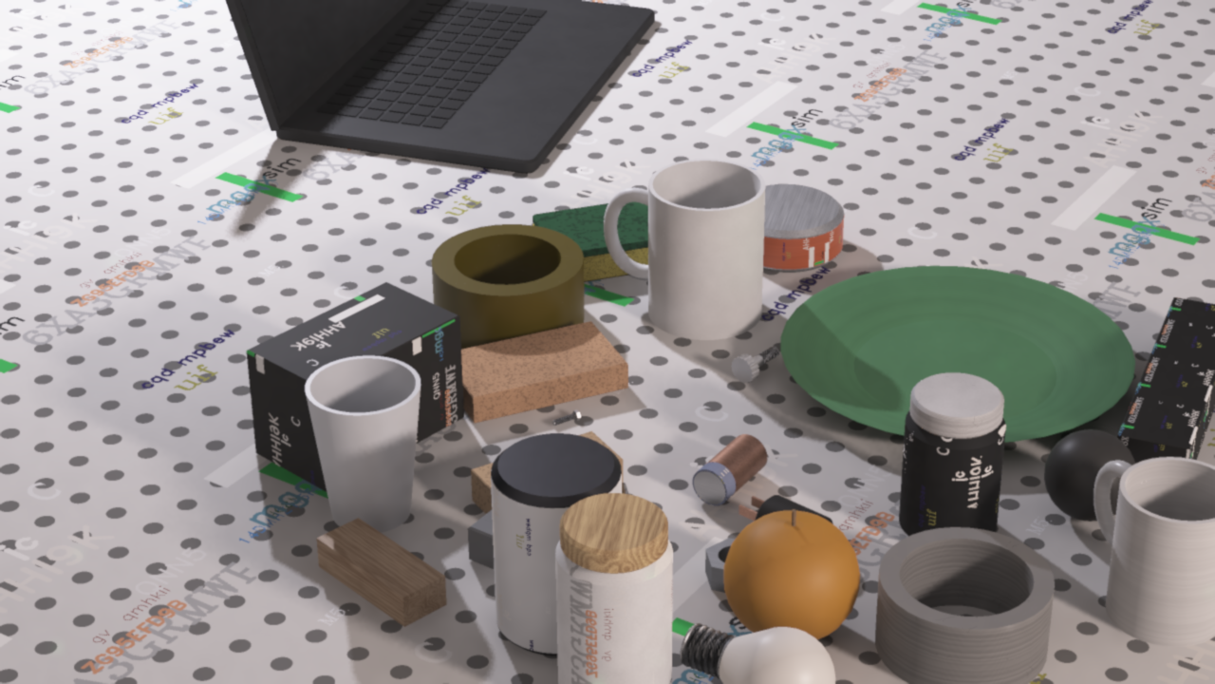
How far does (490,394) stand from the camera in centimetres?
160.2

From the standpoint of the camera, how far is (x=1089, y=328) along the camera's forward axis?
1.681 m

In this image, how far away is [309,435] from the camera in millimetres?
1525

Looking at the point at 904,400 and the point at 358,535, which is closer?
the point at 358,535

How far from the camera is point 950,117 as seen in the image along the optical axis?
2.021m

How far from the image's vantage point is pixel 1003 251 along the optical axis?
181.4cm

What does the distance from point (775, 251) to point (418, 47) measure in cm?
49.6

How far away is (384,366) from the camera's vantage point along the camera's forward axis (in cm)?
150.0

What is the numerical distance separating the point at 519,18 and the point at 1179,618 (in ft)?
3.296

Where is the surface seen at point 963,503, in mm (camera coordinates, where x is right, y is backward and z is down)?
(214, -1451, 97)

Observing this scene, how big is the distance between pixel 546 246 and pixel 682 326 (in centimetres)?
11.7

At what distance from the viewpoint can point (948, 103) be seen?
2046mm

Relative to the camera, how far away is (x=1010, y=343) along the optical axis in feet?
5.534

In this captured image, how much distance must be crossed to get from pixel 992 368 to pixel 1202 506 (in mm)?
269

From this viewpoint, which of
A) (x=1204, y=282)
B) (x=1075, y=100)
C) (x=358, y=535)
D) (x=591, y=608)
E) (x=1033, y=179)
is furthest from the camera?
(x=1075, y=100)

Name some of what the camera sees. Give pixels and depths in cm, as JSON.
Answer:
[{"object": "cup", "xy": [366, 437], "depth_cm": 145.2}, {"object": "can", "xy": [800, 228], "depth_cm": 177.2}]

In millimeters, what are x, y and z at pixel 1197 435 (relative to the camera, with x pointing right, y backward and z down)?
(376, -1536, 60)

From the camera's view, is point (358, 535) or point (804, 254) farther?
point (804, 254)
